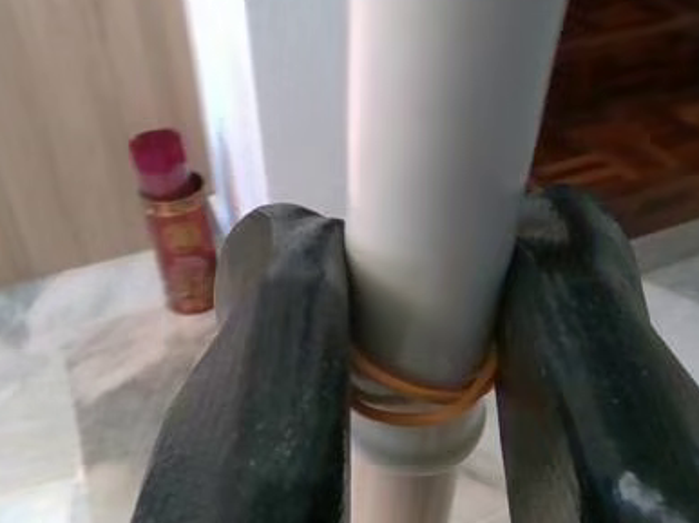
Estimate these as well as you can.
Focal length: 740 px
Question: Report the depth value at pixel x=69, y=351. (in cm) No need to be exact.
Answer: Approx. 121 centimetres

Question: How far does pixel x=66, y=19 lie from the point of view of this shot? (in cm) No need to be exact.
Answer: Approx. 112 centimetres

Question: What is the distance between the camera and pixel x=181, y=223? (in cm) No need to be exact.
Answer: Approx. 116 centimetres

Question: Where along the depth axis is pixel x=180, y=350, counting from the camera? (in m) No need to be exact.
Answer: Approx. 1.20 metres

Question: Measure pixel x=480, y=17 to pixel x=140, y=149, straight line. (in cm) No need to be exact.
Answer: Approx. 111 centimetres

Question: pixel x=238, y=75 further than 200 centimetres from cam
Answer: No

